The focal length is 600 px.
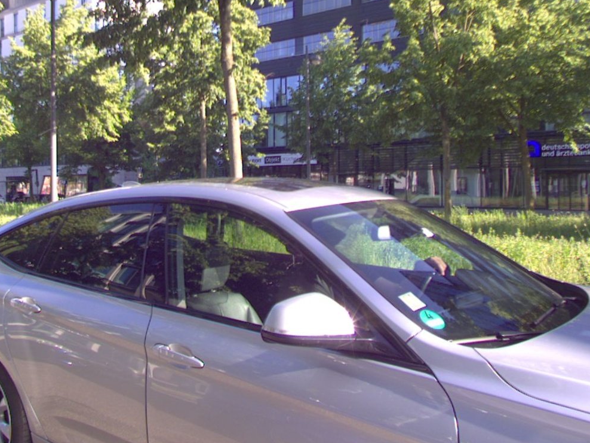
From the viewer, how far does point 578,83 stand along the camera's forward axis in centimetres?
2679

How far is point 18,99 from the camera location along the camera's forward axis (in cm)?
2949

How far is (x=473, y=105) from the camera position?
2872 cm

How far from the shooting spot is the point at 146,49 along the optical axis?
34.3 feet

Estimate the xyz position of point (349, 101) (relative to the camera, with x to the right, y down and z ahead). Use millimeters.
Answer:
(2936, -6503, 34042)

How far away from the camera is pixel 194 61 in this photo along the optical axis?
75.4ft

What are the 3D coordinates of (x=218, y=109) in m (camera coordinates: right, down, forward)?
(-3.53, -5.01, 27.21)

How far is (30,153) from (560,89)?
1532 inches

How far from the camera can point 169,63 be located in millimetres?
23220

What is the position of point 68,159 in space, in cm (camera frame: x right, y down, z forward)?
(-1899, -502, 4762)

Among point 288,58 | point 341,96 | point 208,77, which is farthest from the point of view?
point 288,58

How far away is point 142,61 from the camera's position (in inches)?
450

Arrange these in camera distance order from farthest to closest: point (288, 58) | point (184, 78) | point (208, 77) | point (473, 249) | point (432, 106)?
point (288, 58)
point (184, 78)
point (208, 77)
point (432, 106)
point (473, 249)

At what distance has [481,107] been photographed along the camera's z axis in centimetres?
2938

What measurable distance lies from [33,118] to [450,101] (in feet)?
67.4

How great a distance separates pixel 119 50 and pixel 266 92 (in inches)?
651

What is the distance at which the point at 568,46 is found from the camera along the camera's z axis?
25.9 m

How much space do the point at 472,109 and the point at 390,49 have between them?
10.6 meters

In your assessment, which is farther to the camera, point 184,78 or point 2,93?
point 2,93

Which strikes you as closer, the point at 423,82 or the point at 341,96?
the point at 423,82

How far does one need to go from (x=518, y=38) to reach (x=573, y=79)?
2.70 metres

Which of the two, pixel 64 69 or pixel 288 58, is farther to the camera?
pixel 288 58

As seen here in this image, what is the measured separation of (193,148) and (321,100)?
339 inches
